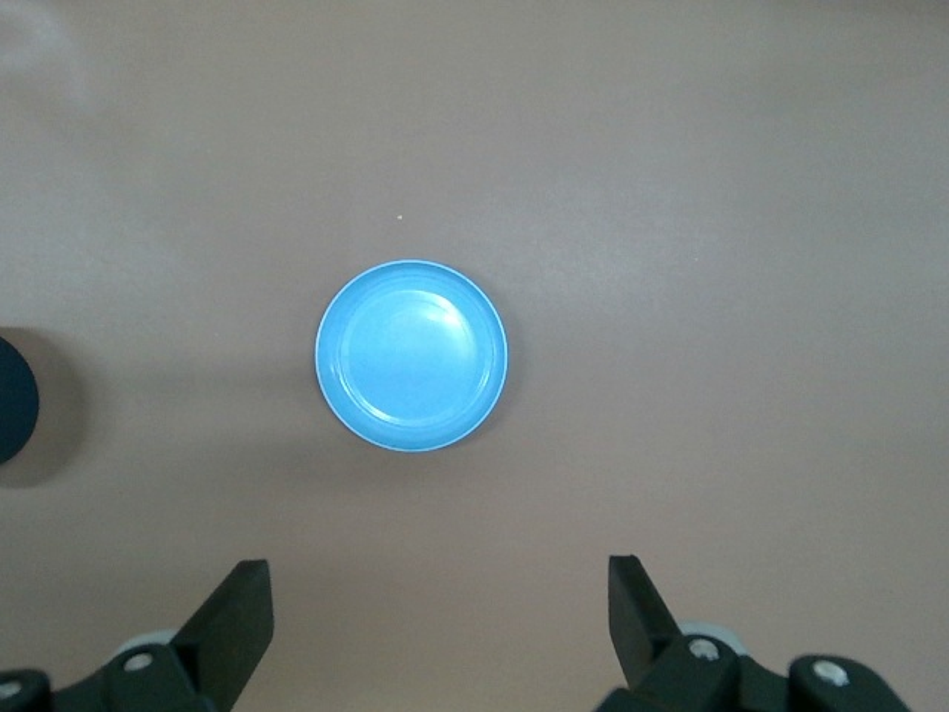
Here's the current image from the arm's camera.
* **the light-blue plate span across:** 19.5 cm.
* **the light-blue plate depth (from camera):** 59.9 cm.
